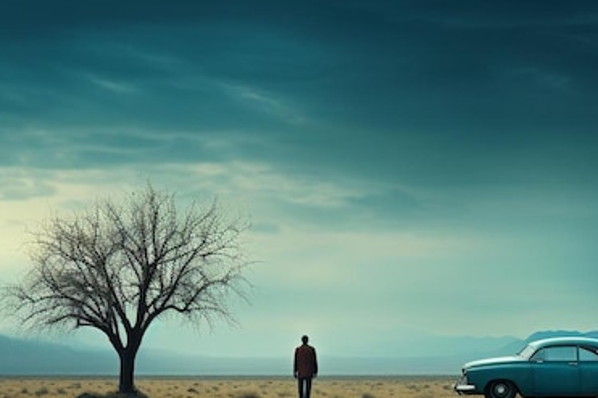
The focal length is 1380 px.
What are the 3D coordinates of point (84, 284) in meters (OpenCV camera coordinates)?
(-7.93, 3.16, 51.01)

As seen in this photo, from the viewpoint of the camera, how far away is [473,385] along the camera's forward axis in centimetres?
3692

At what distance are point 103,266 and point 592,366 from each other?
21.8 m

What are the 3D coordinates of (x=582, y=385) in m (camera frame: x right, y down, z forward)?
(7.41, 4.88, 35.90)

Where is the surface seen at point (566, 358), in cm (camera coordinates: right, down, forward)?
(706, 421, 3628)

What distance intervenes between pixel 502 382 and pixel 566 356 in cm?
185

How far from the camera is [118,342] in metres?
52.1

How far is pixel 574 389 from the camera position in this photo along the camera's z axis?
3587cm

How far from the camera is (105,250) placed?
51852 mm

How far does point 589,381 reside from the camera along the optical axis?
118 ft

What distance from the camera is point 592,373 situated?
3599 centimetres

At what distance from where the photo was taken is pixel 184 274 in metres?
52.5

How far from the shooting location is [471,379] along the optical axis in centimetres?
3698

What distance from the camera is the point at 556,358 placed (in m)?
36.3
